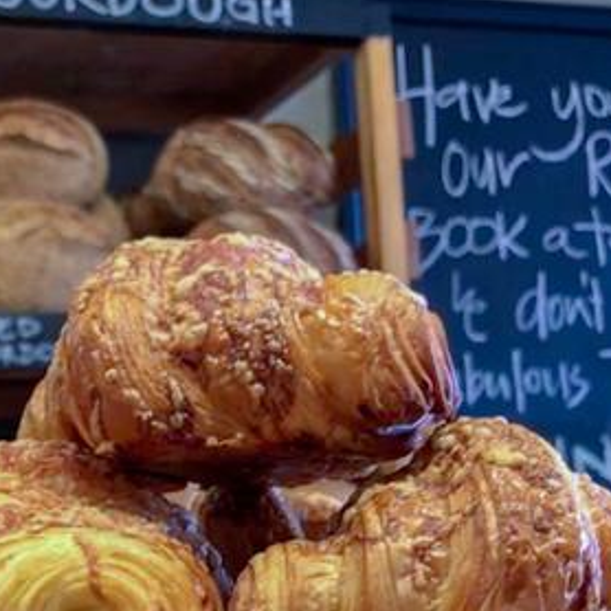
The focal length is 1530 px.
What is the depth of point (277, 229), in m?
1.70
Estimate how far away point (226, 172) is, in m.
1.75
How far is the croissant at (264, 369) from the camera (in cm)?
71.3
